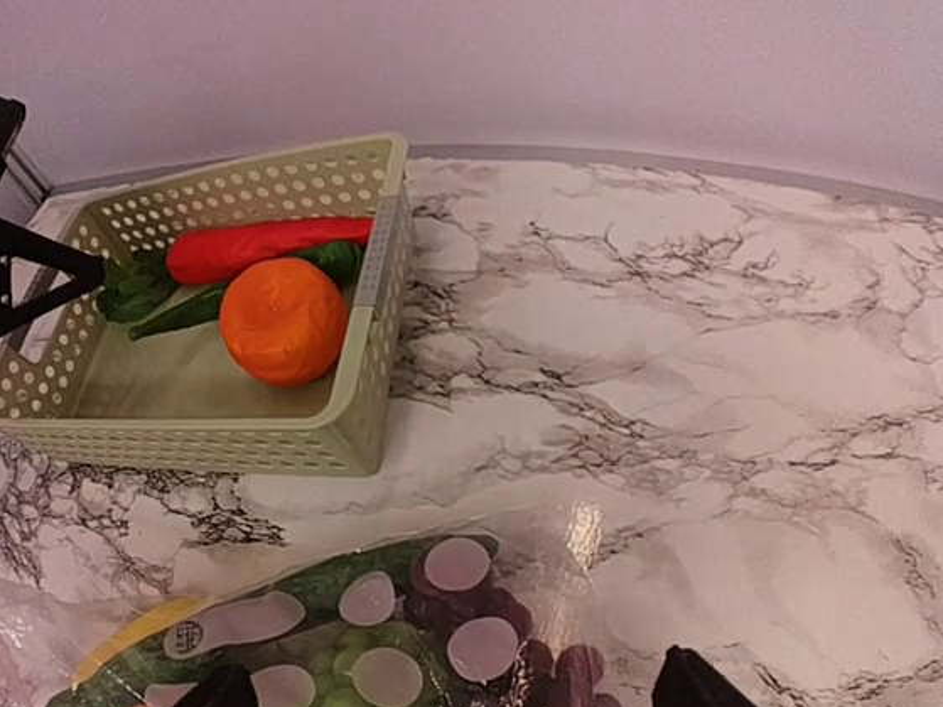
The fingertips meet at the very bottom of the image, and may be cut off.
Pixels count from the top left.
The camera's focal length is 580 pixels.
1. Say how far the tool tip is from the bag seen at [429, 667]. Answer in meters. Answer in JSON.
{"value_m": 0.115}
